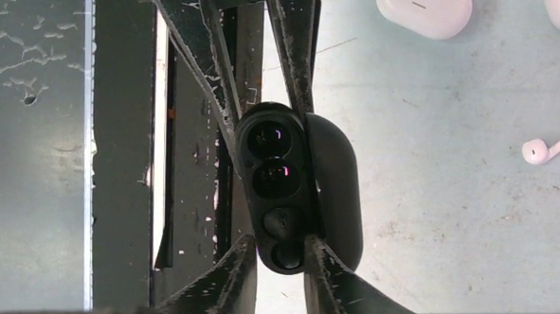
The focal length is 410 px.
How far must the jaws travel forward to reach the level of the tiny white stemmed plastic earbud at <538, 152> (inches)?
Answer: roughly 4.6 inches
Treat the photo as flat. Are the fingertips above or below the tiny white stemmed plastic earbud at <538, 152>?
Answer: below
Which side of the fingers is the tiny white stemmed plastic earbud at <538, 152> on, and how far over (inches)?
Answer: right: 7.0 inches
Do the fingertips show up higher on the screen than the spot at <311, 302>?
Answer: yes
